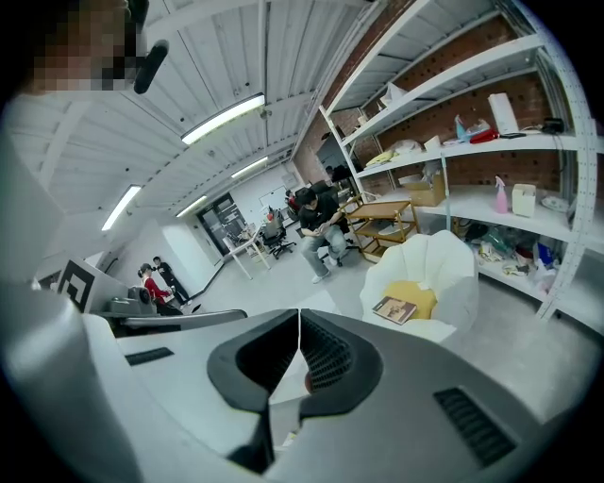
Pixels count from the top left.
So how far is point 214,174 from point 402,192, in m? 4.76
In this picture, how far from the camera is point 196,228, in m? 4.74
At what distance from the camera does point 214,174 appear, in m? 3.83
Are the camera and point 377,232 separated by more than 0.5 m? Yes.
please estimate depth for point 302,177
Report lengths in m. 4.71
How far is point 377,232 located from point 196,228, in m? 5.80
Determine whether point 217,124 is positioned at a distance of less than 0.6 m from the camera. No.
